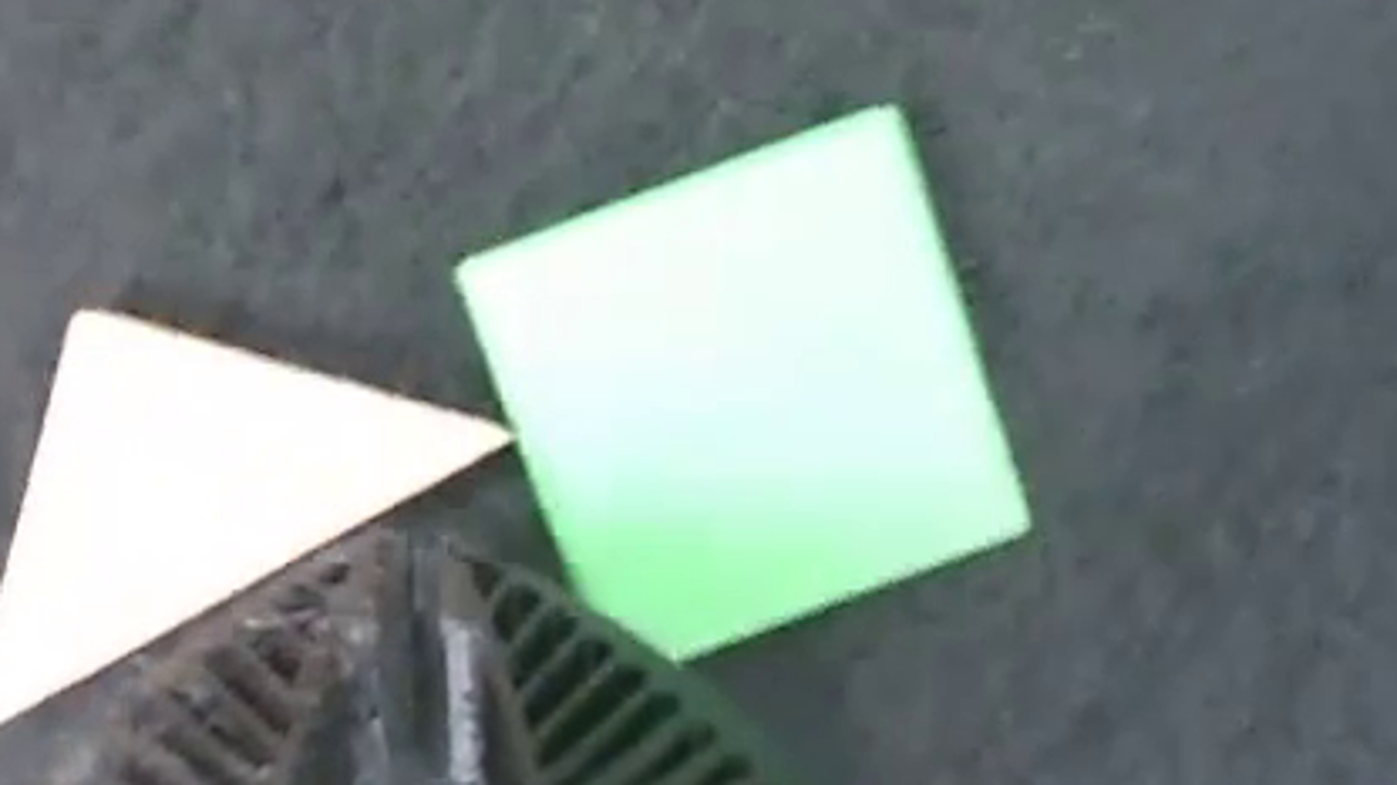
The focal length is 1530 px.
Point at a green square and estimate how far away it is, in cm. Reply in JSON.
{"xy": [732, 358], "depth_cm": 11.9}
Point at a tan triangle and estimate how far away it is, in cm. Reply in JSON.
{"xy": [200, 466], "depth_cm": 12.3}
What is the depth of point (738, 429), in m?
0.120
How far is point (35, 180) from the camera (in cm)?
11.7
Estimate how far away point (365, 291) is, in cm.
12.2
